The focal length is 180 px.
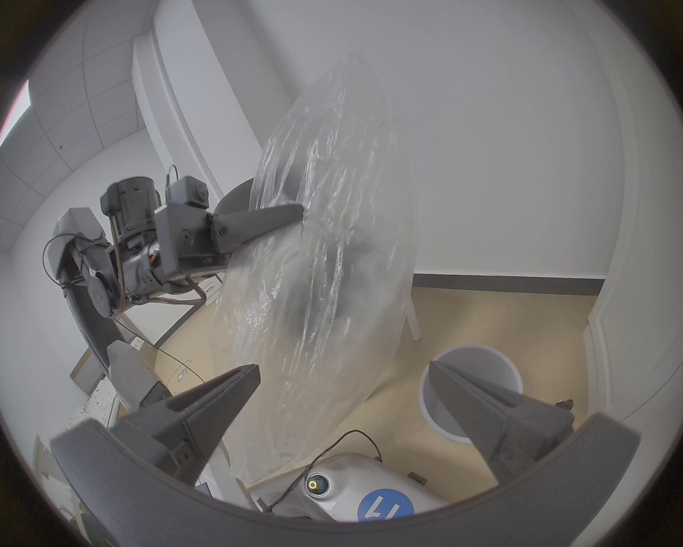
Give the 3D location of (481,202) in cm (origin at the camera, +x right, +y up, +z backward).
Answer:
(51.3, 26.0, -53.4)

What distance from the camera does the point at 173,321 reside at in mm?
1809

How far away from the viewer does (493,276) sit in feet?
2.18

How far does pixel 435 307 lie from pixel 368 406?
0.53 meters

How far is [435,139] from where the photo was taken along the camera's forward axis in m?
0.49

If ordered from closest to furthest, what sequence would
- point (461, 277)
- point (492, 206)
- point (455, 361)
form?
point (455, 361) < point (492, 206) < point (461, 277)

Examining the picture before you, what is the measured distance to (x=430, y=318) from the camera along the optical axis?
774 millimetres

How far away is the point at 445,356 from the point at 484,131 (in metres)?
0.68

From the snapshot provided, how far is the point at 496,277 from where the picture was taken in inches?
25.88

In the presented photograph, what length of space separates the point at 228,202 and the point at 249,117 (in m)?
0.37

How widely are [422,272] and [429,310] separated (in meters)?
0.20

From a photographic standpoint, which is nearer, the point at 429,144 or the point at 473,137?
the point at 473,137

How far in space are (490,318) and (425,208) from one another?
1.748ft

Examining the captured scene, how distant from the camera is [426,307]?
0.84m

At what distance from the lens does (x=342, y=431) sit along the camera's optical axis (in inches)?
20.77

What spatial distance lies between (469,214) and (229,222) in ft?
2.52

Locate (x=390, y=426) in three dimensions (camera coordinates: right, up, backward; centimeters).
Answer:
(16.5, -49.6, -48.5)

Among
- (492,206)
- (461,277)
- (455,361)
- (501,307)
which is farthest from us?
(461,277)

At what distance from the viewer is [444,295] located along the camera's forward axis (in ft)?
2.75

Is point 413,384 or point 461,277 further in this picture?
point 461,277

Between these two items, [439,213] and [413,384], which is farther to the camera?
[439,213]

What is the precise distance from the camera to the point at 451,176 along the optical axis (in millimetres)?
546

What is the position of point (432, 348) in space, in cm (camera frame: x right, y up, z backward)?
(37.0, -29.1, -65.3)
